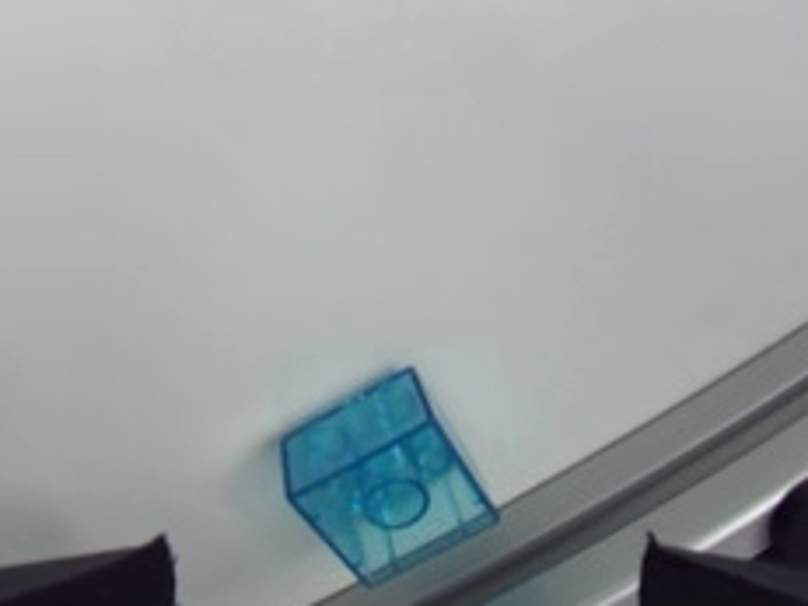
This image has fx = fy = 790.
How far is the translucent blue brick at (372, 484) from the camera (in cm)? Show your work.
Actual size ≈ 3.4 cm
Edges: (308, 523), (453, 437)
Apparent size = √((453 - 308)² + (523 - 437)²) = 169 px
Distance = focal length × actual size / apparent size = 790 × 3.4 / 169 = 15.9 cm
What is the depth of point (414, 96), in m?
0.13
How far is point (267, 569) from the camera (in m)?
0.18
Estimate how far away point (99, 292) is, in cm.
14.1
